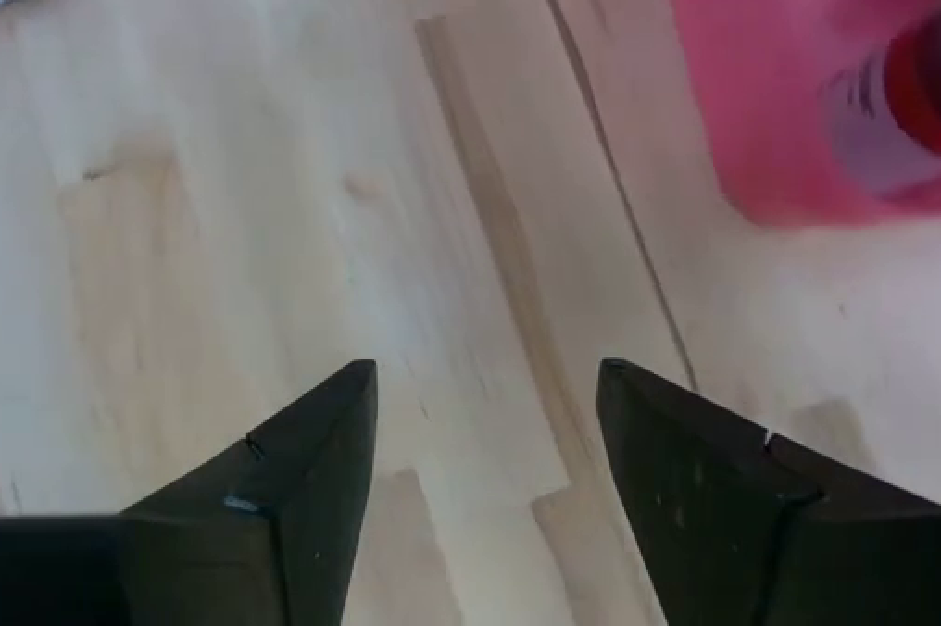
How far from the tips of my gripper is the red-filled bottle?
Options: 10.0 cm | 5.1 cm | 1.3 cm | 2.6 cm
=> 10.0 cm
